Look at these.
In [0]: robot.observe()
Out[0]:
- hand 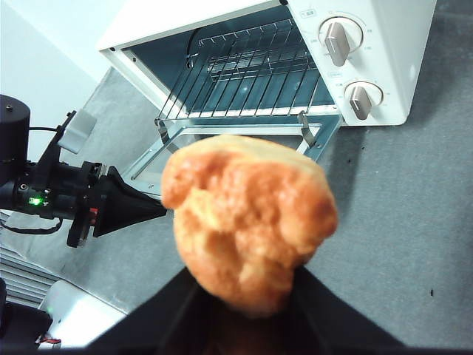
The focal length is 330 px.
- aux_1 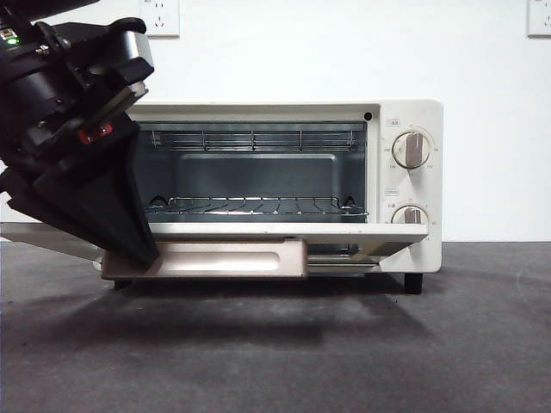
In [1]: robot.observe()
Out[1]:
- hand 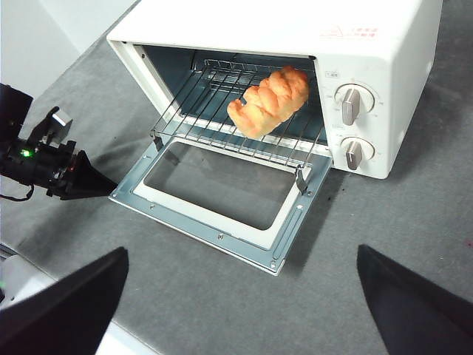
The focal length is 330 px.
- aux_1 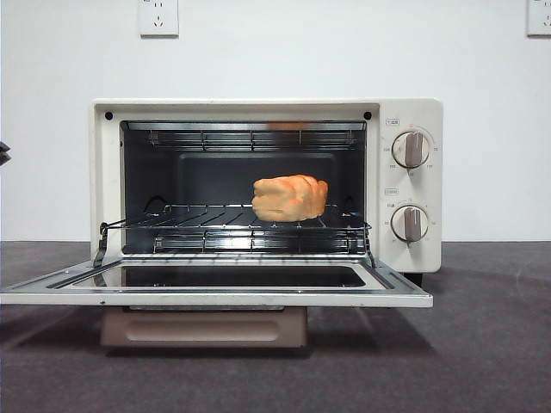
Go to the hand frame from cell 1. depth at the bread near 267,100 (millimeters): 396
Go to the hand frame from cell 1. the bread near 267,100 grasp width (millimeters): 55
